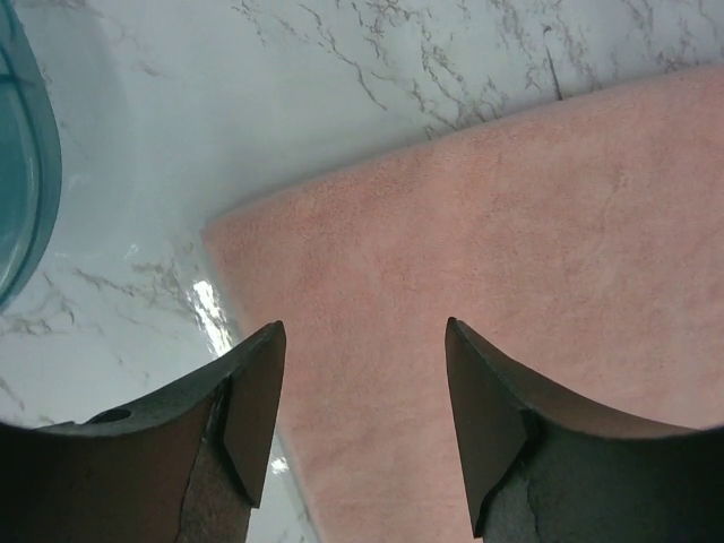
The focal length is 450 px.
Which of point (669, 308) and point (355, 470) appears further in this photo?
point (669, 308)

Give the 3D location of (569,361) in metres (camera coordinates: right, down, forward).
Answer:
(0.133, 0.058, 0.293)

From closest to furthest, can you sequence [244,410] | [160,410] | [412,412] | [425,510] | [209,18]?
[160,410] → [244,410] → [209,18] → [412,412] → [425,510]

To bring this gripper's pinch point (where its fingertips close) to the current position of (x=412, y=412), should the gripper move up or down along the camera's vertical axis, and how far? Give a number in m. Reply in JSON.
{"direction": "down", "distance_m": 0.067}

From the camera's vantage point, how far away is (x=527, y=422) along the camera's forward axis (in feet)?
0.237

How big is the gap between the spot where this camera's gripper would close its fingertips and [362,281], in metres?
0.103

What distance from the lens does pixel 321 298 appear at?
249 mm

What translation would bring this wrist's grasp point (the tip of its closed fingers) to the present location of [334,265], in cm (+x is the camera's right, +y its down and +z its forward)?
(-1.7, -2.3, 9.7)

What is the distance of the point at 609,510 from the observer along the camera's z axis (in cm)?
5.4

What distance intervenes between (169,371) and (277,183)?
121 mm

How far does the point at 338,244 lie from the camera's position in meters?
0.245

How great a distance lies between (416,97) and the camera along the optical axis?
255 mm

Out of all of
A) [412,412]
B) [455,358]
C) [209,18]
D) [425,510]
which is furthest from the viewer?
[425,510]

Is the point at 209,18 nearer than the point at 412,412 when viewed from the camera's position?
Yes

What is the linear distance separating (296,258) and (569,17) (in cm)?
22.1

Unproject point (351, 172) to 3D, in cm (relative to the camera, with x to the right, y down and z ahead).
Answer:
(-0.9, -5.5, 24.2)

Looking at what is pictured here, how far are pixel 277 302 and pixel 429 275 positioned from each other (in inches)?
3.48

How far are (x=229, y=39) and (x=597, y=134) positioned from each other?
0.726ft

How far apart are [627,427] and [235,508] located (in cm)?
7.8

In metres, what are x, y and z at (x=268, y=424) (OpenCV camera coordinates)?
(-0.028, 0.043, 0.126)

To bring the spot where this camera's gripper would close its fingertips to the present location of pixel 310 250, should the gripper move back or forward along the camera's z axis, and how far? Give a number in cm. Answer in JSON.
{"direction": "forward", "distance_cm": 9.1}

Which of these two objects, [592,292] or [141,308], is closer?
[141,308]

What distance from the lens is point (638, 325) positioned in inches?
11.78

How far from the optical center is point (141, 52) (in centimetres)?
22.0

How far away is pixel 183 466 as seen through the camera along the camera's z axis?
6.8 cm

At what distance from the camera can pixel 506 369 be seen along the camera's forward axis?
0.098 m

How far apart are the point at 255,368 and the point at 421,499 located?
0.234 metres
